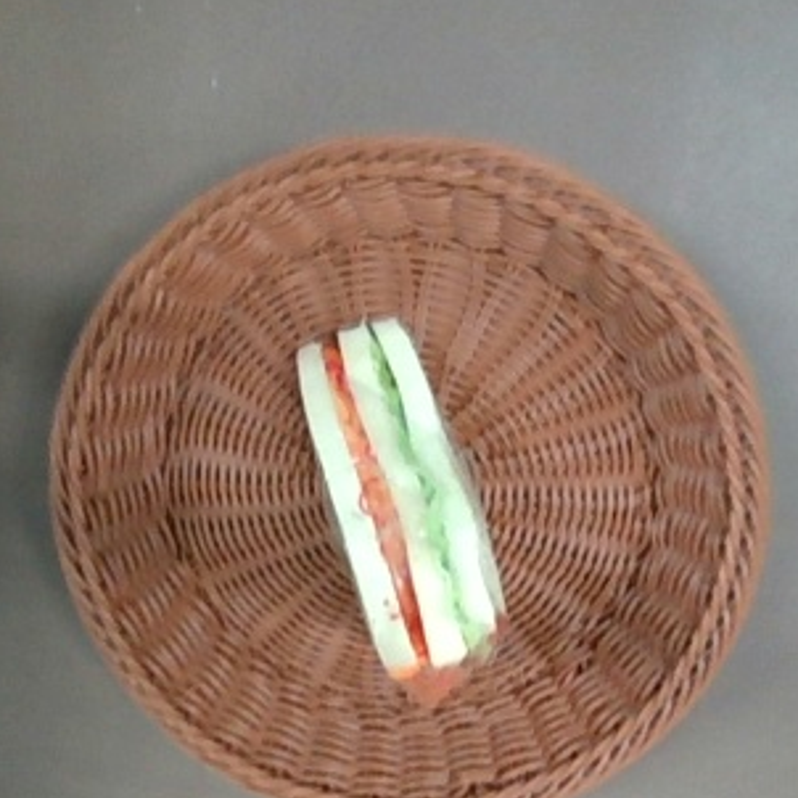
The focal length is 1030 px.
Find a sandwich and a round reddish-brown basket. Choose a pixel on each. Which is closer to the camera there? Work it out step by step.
Sandwich: pixel (402, 516), depth: about 37.7 cm
Round reddish-brown basket: pixel (173, 373), depth: about 45.3 cm
Depths: 37.7 < 45.3
Answer: sandwich
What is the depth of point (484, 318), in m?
0.43
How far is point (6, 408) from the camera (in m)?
0.48
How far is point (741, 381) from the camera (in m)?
0.39
